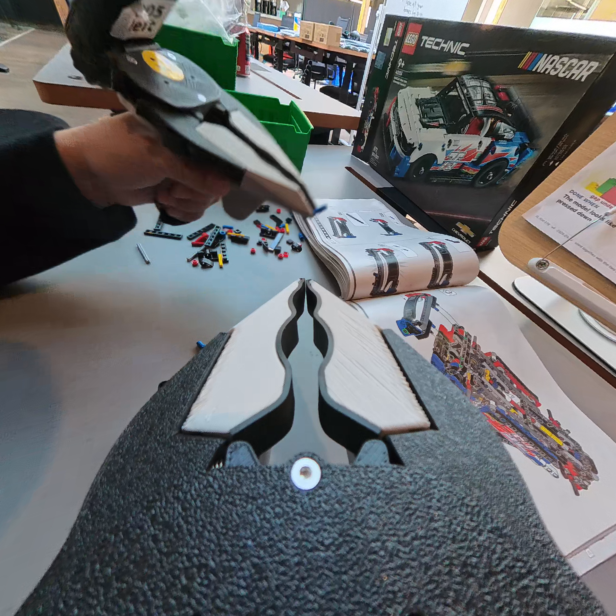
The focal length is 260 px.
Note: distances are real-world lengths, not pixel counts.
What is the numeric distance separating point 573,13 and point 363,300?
8.264m

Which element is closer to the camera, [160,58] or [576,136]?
[160,58]

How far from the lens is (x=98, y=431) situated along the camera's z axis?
188mm

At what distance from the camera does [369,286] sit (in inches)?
11.61

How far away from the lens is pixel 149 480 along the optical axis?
0.054 meters

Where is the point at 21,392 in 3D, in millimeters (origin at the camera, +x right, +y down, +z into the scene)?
(-218, 65, 197)

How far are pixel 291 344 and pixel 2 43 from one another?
22.480 feet

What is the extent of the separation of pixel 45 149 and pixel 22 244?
0.081 metres

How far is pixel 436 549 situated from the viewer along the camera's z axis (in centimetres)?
4.2

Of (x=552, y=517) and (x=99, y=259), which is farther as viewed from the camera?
(x=99, y=259)

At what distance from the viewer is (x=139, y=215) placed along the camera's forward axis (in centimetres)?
37.5

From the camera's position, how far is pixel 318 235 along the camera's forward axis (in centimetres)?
36.7

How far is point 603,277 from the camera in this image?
27.8cm

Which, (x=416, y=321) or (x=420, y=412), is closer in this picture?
(x=420, y=412)

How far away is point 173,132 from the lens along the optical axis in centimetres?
16.5

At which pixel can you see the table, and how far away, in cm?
(100, 333), 24.0 cm

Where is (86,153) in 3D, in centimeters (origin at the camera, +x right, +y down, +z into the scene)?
(-16.5, -11.6, 19.3)

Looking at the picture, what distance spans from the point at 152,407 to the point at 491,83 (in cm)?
57.1
